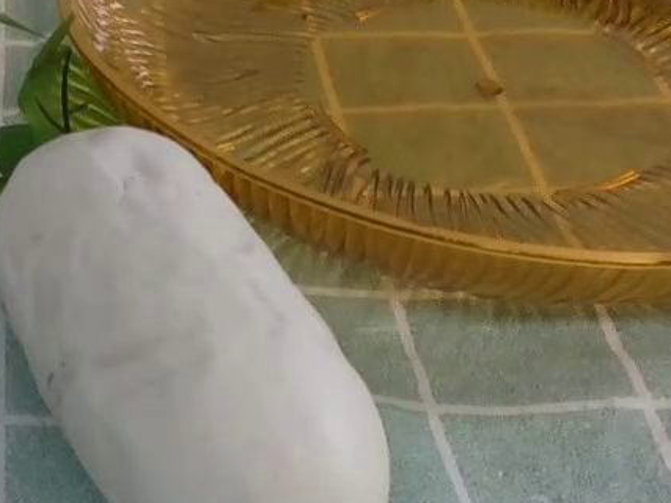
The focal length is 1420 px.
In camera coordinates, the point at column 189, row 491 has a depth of 24.2cm.
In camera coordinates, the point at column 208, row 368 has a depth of 24.7cm.
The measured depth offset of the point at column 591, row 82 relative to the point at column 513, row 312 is 8.4cm.
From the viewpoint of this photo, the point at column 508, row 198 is 37.2cm away.
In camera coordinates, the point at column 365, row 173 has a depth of 37.5cm.
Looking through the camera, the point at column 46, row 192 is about 27.9cm away.
